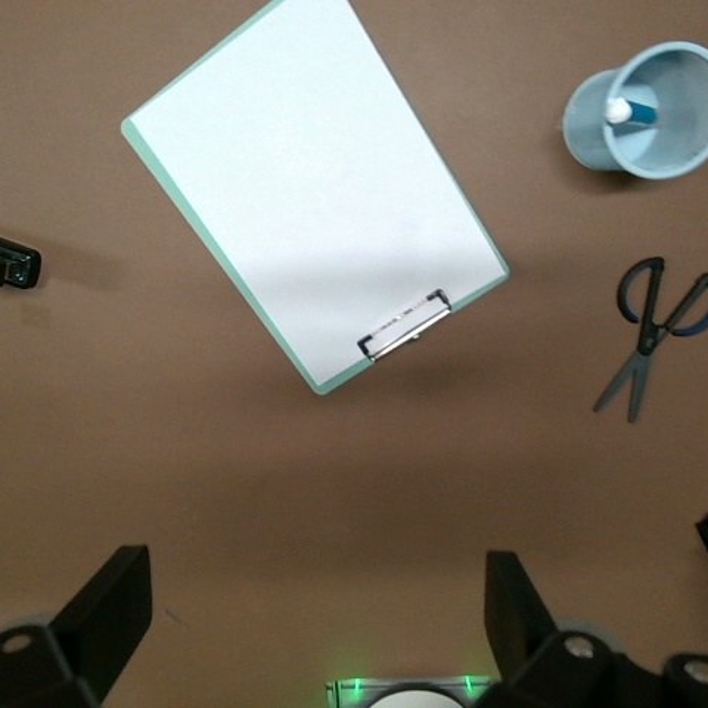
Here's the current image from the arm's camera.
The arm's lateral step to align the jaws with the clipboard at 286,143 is 51 millimeters left.
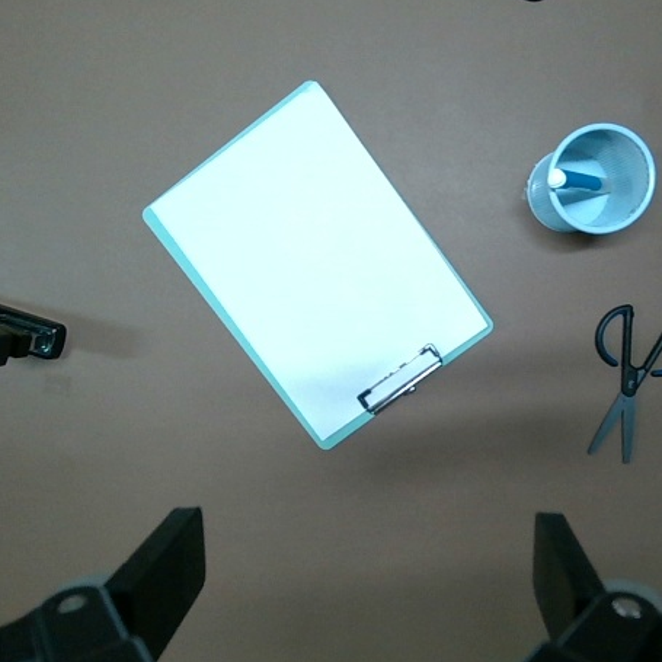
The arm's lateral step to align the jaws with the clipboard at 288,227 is 108 millimeters left.
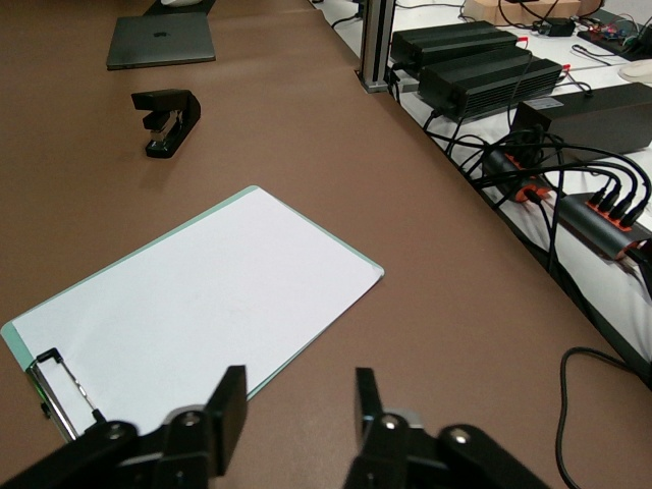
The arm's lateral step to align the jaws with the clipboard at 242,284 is 75 millimeters left.
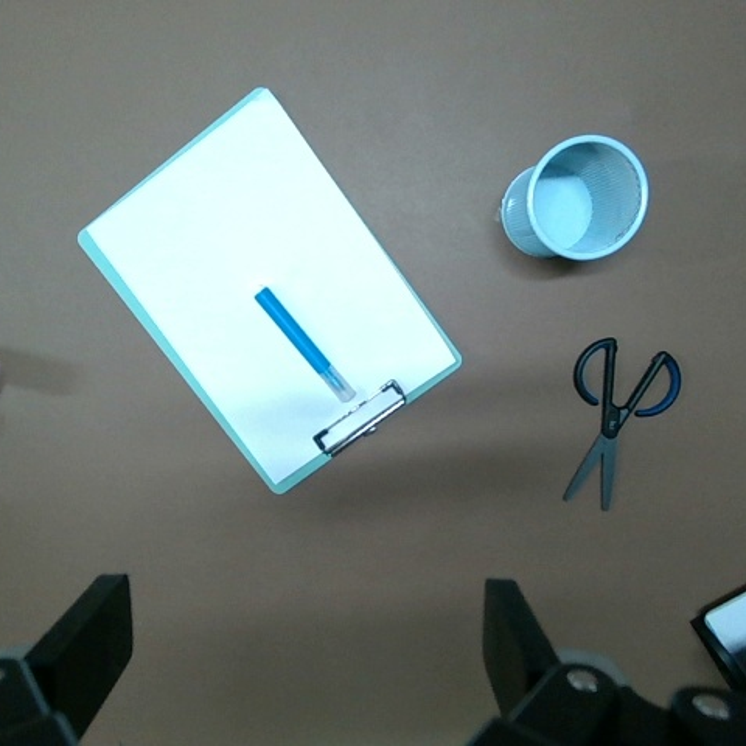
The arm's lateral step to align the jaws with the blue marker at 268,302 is 63 millimeters left.
